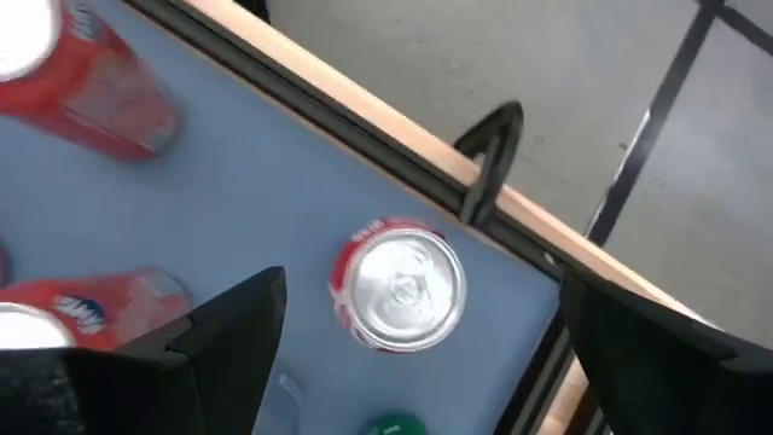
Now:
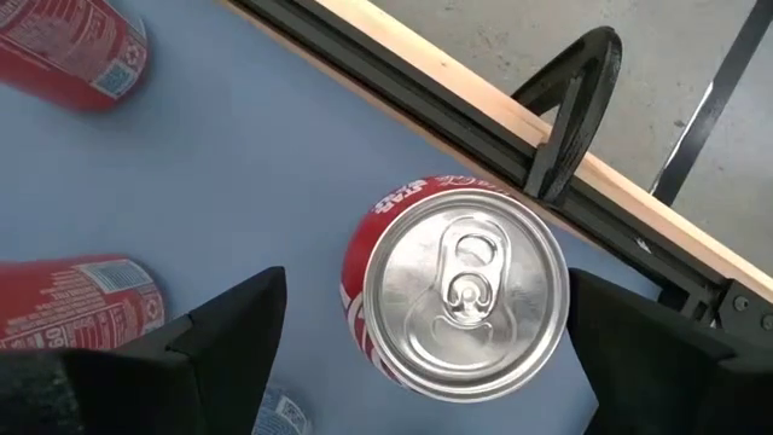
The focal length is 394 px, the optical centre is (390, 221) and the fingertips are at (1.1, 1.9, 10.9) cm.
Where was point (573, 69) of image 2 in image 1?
[494, 129]
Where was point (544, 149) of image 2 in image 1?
[473, 188]
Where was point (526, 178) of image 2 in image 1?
[460, 208]
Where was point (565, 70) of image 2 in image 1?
[490, 129]
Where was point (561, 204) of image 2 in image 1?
[486, 227]
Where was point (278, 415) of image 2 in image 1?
[280, 385]
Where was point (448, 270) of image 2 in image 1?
[396, 272]
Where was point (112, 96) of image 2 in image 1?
[153, 150]
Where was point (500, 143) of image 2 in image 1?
[442, 183]
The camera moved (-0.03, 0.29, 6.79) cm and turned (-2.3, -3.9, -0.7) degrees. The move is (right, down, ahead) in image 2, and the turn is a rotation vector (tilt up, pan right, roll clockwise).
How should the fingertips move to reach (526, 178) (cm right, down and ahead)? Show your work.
Same point in image 1: (460, 208)
Lens distortion: small
Corrected for the turn = (460, 208) rotated by (2.3, 3.9, 0.7) degrees = (488, 193)
Shift in x = 488 - 526 = -38 px
Pixels from centre = 488 - 390 = 98 px
Depth = (focal length * move right - pixels from centre * move ahead) / shift = (394 * (-0.03) - 98 * 6.79) / (-38) = (-11.82 - 665.42) / (-38) = -677.24 / (-38) = 17.8 cm
Right of the camera = (x - centre x) * depth / focal length = (526 - 390) * 17.8 / 394 = 6.1 cm
Down from the camera = (y - centre y) * depth / focal length = (178 - 221) * 17.8 / 394 = -1.9 cm
From the fingertips = (right, down, depth) - fingertips = (6.1, -1.9, 17.8) - (1.1, 1.9, 10.9) = (5.0, -3.8, 6.9) cm
Between the fingers? no
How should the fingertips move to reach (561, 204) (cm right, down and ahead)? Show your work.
Same point in image 1: (486, 227)
Lens distortion: small
Corrected for the turn = (486, 227) rotated by (2.3, 3.9, 0.7) degrees = (515, 213)
Shift in x = 515 - 561 = -46 px
Pixels from centre = 515 - 390 = 125 px
Depth = (focal length * move right - pixels from centre * move ahead) / shift = (394 * (-0.03) - 125 * 6.79) / (-46) = (-11.82 - 848.75) / (-46) = -860.57 / (-46) = 18.7 cm
Right of the camera = (x - centre x) * depth / focal length = (561 - 390) * 18.7 / 394 = 8.1 cm
Down from the camera = (y - centre y) * depth / focal length = (204 - 221) * 18.7 / 394 = -0.8 cm
From the fingertips = (right, down, depth) - fingertips = (8.1, -0.8, 18.7) - (1.1, 1.9, 10.9) = (7.0, -2.7, 7.8) cm
Between the fingers? no
